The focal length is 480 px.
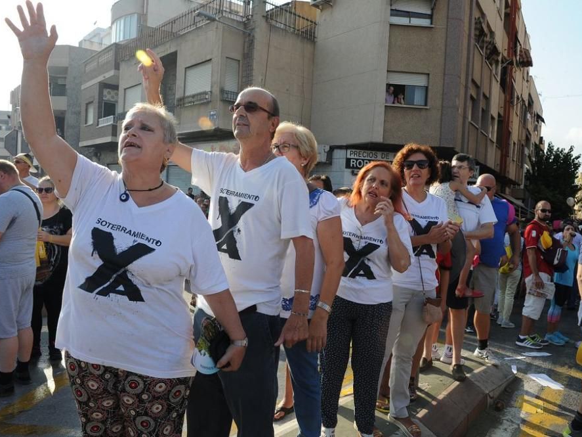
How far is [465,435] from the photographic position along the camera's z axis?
378 cm

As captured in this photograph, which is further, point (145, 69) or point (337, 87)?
point (337, 87)

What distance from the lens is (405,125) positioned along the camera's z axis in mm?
16553

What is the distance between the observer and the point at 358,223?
3.22 meters

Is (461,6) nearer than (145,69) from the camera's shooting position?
No

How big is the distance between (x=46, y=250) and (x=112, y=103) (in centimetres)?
2291

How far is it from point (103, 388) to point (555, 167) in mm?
32483

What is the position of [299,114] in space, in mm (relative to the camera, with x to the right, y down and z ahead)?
(337, -4104, 18732)

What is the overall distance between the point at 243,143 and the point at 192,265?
706 mm

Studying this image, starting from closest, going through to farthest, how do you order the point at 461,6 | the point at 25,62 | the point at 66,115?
the point at 25,62 → the point at 461,6 → the point at 66,115

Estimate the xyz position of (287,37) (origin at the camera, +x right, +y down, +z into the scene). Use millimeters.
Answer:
(-123, -6832, 18035)

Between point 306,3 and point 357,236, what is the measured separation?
19.4 meters

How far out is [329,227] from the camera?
2.58 metres

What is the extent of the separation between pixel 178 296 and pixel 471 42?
1771cm

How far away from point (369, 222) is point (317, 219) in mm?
716

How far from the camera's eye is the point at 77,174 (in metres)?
2.04

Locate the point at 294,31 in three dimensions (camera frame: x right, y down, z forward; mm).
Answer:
(131, -7375, 18782)

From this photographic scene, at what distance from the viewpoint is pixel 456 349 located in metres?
4.50

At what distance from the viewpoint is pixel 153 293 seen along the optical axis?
199cm

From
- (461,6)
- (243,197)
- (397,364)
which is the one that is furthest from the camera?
(461,6)

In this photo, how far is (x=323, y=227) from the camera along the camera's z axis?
8.50 feet

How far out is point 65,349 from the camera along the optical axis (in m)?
2.03

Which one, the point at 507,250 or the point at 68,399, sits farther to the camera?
the point at 507,250
